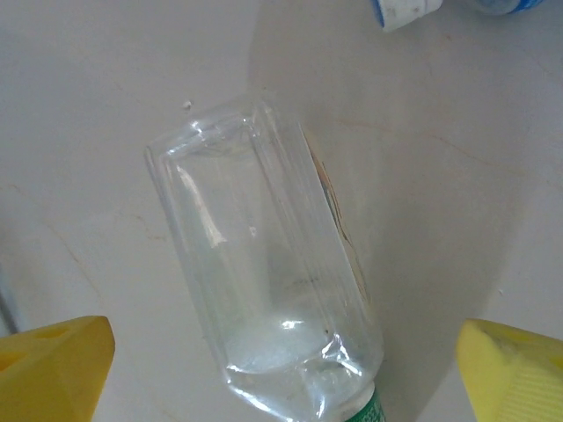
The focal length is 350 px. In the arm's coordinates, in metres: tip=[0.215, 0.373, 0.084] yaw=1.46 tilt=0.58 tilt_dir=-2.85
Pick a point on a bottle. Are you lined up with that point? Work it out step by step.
Bottle: at (284, 263)
Going straight down, the gripper lands at: (319, 292)
Offset right in the picture ≈ -0.016 m
Offset up in the picture ≈ 0.013 m
Picture right, in the arm's axes = (cos(yaw), sin(yaw)) = (cos(1.46), sin(1.46)) = (0.111, 0.994)
Picture up, in the arm's axes = (-sin(yaw), cos(yaw)) = (-0.994, 0.111)
Move = offset right × picture right + offset up × picture up = -0.016 × (0.111, 0.994) + 0.013 × (-0.994, 0.111) = (-0.015, -0.014) m
New position = tip + move = (0.215, 0.373) + (-0.015, -0.014) = (0.200, 0.359) m
Distance to move = √((-0.015)² + (-0.014)²) = 0.021 m
Lined up (within 0.02 m)? 0.021 ≥ 0.02, so no
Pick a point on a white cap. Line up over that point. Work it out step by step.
White cap: at (396, 13)
Going straight down, the gripper lands at: (319, 292)
Offset right in the picture ≈ 0.033 m
Offset up in the picture ≈ 0.108 m
Picture right, in the arm's axes = (cos(yaw), sin(yaw)) = (cos(1.46), sin(1.46)) = (0.111, 0.994)
Picture up, in the arm's axes = (-sin(yaw), cos(yaw)) = (-0.994, 0.111)
Move = offset right × picture right + offset up × picture up = 0.033 × (0.111, 0.994) + 0.108 × (-0.994, 0.111) = (-0.104, 0.045) m
New position = tip + move = (0.215, 0.373) + (-0.104, 0.045) = (0.111, 0.418) m
Distance to move = √((-0.104)² + 0.045²) = 0.113 m
Lined up before moving (within 0.02 m)? 0.113 ≥ 0.02, so no
